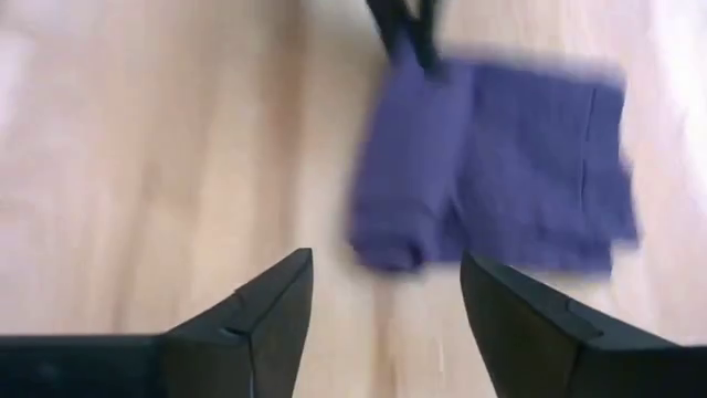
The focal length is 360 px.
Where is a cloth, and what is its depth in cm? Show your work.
Pixel: (494, 178)
Edges: (362, 157), (619, 159)
Size in the image = sqrt((619 - 362)^2 + (159 - 157)^2) = 257 px
Actual size ≈ 13.9 cm
Depth = focal length * actual size / size in the image = 360 * 13.9 / 257 = 19.5 cm
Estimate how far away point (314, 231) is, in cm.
16.7
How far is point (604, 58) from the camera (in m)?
0.211
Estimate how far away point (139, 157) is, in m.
0.167
